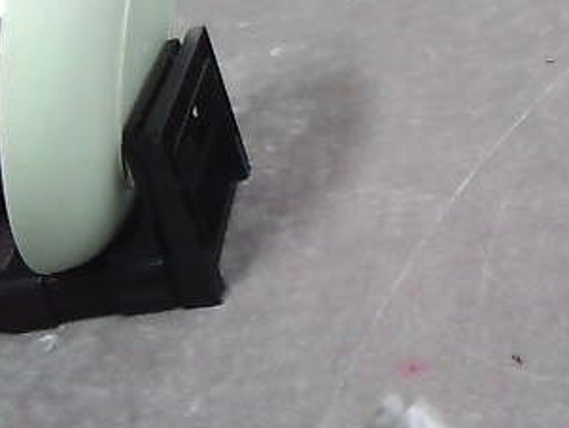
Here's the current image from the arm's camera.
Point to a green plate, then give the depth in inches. <80, 27>, 11.1 inches
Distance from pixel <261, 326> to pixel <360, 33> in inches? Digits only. 11.8
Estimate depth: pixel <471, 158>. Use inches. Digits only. 16.1
